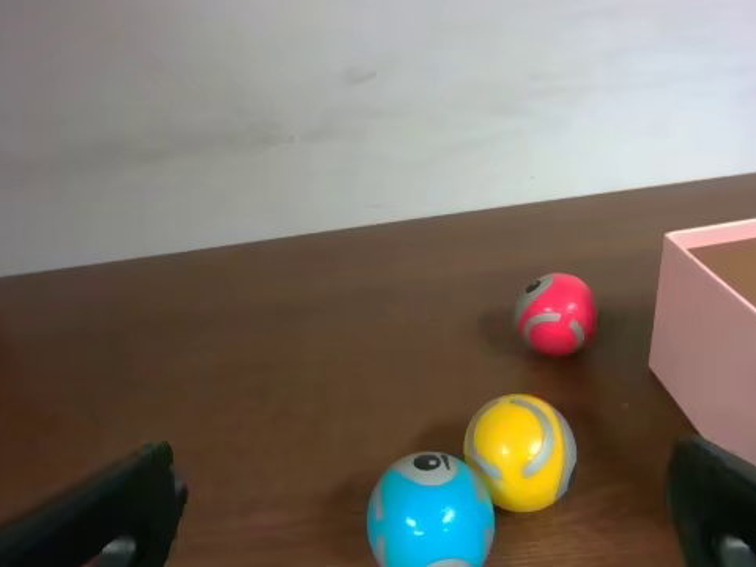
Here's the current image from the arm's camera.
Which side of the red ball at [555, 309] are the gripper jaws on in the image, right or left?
Left
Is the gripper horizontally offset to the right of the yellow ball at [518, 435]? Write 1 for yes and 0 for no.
0
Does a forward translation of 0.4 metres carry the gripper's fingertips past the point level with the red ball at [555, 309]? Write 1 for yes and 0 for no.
1
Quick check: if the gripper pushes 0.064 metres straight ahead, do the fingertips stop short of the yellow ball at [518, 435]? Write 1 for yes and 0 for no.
1
